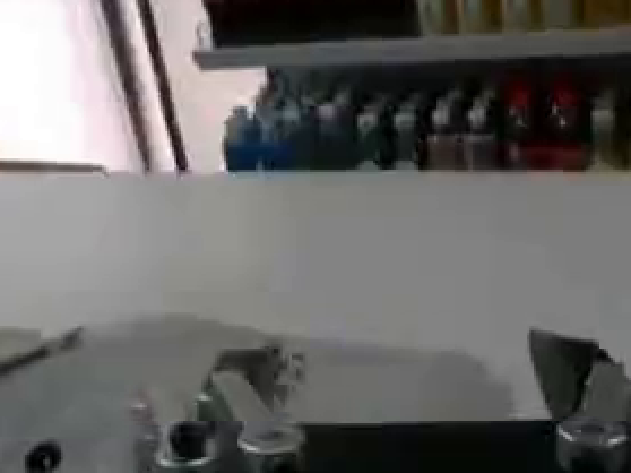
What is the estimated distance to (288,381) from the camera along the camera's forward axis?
0.378 metres

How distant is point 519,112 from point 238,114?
0.596 metres

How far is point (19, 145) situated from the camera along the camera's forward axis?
2.700m

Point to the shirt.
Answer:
(1,428)

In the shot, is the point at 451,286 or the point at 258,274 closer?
the point at 451,286

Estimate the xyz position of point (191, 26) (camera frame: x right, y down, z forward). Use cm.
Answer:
(-35.3, -60.3, 216.8)

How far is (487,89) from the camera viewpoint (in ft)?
4.704

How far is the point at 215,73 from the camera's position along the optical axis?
2.206m

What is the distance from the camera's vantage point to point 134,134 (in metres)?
2.404

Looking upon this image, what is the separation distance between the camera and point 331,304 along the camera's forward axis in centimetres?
43.5

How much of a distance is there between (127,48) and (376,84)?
3.293ft

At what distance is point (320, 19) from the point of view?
1.399 meters

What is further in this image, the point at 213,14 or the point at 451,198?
the point at 213,14

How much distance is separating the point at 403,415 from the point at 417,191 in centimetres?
24.6

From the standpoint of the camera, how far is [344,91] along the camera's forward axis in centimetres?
150.0

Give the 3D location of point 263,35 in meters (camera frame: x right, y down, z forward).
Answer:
(-0.097, -0.384, 1.433)

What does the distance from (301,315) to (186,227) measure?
171 mm

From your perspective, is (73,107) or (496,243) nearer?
(496,243)
